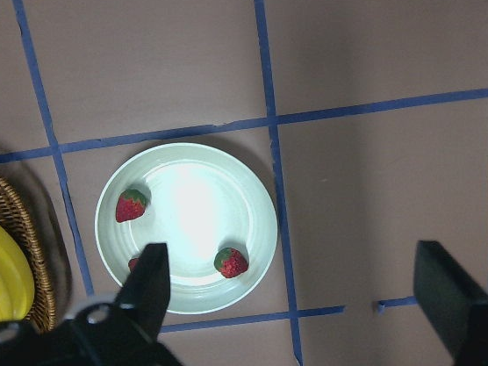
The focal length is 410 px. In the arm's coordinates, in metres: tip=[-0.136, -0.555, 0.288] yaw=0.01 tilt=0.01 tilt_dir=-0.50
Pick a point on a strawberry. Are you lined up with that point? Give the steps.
Strawberry: pixel (230, 261)
Going straight down, the gripper lands at: (274, 133)
Gap right in the image ≈ -0.050 m
Gap up in the image ≈ -0.137 m
Image right, in the arm's axes = (cos(yaw), sin(yaw)) = (cos(0.01), sin(0.01)) = (1.000, 0.010)
Image up, in the arm's axes = (-sin(yaw), cos(yaw)) = (-0.010, 1.000)
Move = gap right × image right + gap up × image up = -0.050 × (1.000, 0.010) + (-0.137) × (-0.010, 1.000) = (-0.049, -0.138) m
New position = tip + move = (-0.136, -0.555) + (-0.049, -0.138) = (-0.185, -0.693) m
Length of the move = √((-0.049)² + (-0.138)²) = 0.146 m
Lined up (within 0.02 m)? 0.146 ≥ 0.02, so no
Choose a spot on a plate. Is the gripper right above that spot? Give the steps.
Plate: pixel (208, 205)
Going straight down, the gripper lands at: (274, 133)
Gap right in the image ≈ -0.074 m
Gap up in the image ≈ -0.079 m
Image right, in the arm's axes = (cos(yaw), sin(yaw)) = (cos(0.01), sin(0.01)) = (1.000, 0.010)
Image up, in the arm's axes = (-sin(yaw), cos(yaw)) = (-0.010, 1.000)
Move = gap right × image right + gap up × image up = -0.074 × (1.000, 0.010) + (-0.079) × (-0.010, 1.000) = (-0.073, -0.080) m
New position = tip + move = (-0.136, -0.555) + (-0.073, -0.080) = (-0.209, -0.635) m
Length of the move = √((-0.073)² + (-0.080)²) = 0.108 m
Lined up (within 0.02 m)? 0.108 ≥ 0.02, so no
